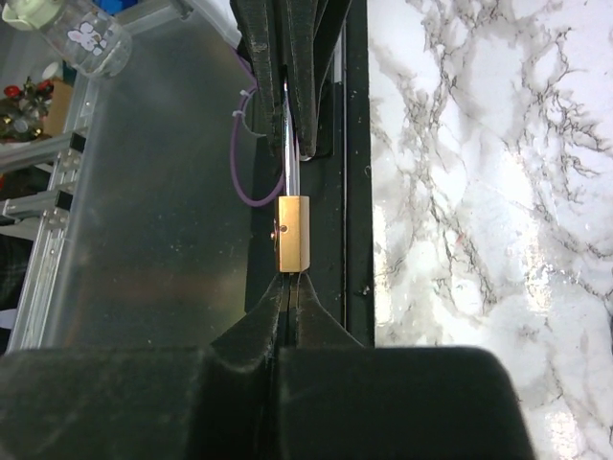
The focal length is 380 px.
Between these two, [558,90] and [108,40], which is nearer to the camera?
[558,90]

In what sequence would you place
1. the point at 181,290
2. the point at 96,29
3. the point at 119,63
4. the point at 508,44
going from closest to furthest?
the point at 508,44 → the point at 181,290 → the point at 96,29 → the point at 119,63

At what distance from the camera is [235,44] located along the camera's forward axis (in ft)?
1.30

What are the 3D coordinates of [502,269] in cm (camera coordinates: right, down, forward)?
(18.5, 3.6, 35.9)

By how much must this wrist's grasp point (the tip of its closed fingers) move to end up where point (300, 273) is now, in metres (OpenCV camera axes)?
(0.003, -0.005, -0.014)

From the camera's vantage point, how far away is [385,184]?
0.43 m

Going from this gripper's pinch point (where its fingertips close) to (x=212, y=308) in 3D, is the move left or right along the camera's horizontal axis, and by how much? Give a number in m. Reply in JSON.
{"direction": "left", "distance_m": 0.118}

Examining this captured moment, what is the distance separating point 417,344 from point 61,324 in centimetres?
54.4

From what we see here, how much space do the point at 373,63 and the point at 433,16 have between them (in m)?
0.09

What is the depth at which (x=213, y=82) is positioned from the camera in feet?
1.98

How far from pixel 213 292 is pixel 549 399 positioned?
0.38 m

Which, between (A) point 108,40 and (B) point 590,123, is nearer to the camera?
(B) point 590,123

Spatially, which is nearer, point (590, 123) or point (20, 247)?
point (590, 123)

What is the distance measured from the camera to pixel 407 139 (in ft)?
1.44

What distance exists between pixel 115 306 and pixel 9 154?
0.47m

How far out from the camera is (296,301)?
0.11 meters

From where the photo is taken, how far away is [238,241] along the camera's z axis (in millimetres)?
493

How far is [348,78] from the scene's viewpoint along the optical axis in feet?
1.65

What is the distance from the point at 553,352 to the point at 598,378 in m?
0.04

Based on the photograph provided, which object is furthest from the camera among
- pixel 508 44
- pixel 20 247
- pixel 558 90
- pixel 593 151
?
pixel 20 247

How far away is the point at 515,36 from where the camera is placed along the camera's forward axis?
1.374 ft

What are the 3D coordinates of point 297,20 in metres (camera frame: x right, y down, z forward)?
(-0.004, -0.064, 0.114)

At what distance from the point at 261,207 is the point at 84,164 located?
41.1 centimetres

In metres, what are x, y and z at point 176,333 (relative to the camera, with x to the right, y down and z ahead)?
(-0.174, 0.132, 0.492)

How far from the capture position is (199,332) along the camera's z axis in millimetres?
478

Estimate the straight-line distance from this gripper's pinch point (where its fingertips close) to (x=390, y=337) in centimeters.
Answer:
26.6

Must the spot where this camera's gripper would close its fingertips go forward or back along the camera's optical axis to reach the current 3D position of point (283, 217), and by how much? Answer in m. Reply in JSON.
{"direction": "back", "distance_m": 0.022}
